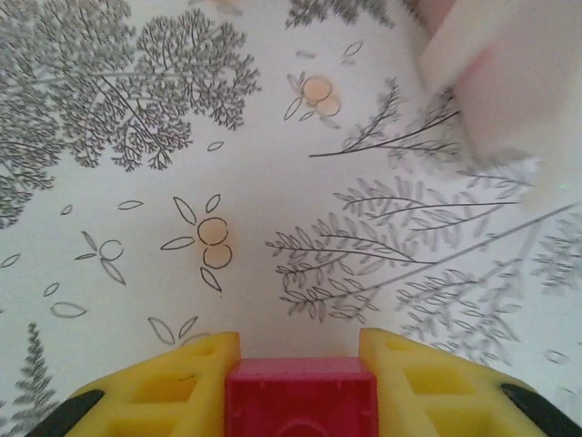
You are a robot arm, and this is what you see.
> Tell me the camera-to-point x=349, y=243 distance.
11.5 centimeters
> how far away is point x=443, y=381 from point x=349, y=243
5.2 centimeters
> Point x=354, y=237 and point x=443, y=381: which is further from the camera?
point x=354, y=237
